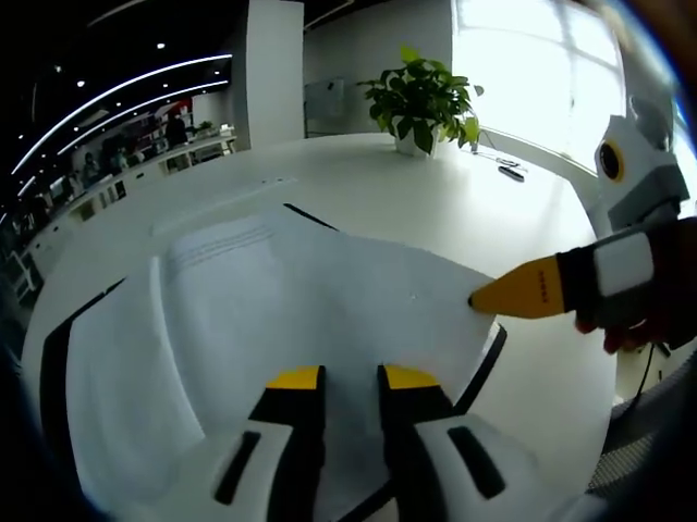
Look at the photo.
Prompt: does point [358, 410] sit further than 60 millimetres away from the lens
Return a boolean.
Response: True

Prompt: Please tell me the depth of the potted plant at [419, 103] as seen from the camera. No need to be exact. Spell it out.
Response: Five hundred ten millimetres.

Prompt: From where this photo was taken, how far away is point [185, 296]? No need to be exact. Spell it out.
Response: One hundred fifty-six millimetres.

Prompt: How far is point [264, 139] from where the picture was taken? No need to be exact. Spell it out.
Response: Two thousand two hundred ninety-six millimetres.

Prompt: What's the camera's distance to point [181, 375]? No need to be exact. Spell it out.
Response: One hundred three millimetres.

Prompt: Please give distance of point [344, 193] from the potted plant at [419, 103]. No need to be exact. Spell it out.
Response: Four hundred twelve millimetres.

